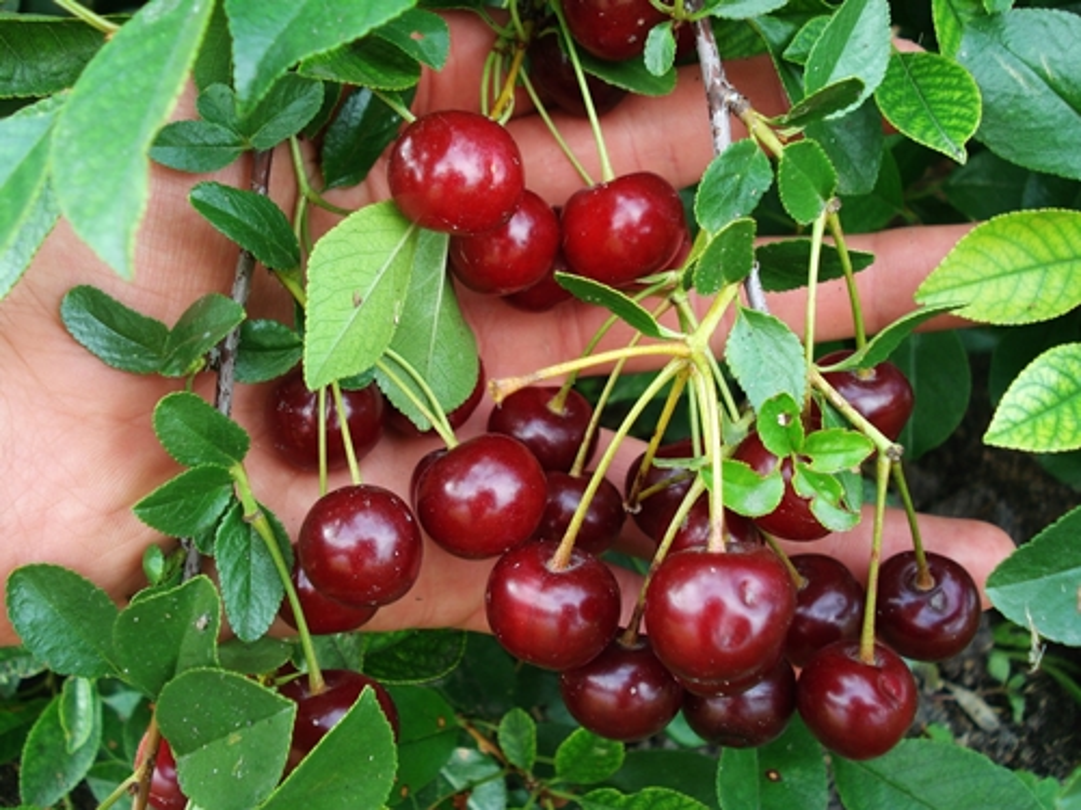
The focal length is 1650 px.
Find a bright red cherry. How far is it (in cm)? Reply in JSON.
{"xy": [552, 605], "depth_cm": 26.0}
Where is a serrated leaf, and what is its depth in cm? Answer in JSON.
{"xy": [357, 292], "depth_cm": 26.7}
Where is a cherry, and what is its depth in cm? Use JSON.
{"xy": [718, 612], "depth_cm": 24.0}
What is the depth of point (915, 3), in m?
0.324
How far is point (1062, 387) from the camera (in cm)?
25.2
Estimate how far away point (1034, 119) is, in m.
0.286
